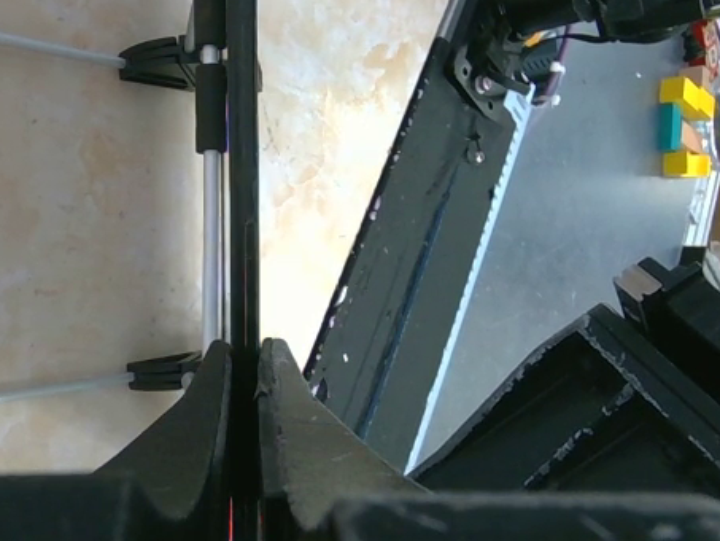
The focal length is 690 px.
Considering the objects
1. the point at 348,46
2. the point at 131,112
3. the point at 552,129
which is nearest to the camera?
the point at 131,112

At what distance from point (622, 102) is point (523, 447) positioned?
2.097ft

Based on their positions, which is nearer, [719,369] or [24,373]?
[719,369]

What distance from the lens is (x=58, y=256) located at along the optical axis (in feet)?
0.943

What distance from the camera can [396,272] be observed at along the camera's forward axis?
18.70 inches

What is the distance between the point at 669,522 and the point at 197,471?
0.179 ft

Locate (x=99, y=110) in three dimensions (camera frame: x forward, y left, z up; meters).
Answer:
(0.301, 0.119, 0.074)

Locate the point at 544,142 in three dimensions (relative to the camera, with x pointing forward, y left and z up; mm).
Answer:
(624, -156, 111)

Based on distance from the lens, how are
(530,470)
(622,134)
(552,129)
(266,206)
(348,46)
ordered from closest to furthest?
1. (530,470)
2. (266,206)
3. (348,46)
4. (552,129)
5. (622,134)

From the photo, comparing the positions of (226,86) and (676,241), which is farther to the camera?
(676,241)

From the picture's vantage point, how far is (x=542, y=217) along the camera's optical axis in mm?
624

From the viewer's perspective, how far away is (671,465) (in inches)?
6.61

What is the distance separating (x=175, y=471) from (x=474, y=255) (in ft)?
1.574

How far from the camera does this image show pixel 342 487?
0.075 m

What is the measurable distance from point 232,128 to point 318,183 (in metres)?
0.293

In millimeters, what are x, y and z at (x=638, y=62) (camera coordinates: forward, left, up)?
(775, -289, 219)

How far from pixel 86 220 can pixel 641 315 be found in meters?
0.229

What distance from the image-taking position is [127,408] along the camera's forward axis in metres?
0.318

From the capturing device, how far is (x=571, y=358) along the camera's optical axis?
18.8 centimetres

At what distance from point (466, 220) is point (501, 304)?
84mm

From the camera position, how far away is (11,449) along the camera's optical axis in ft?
0.900

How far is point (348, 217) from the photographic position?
438mm

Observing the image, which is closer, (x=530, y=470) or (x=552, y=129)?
(x=530, y=470)
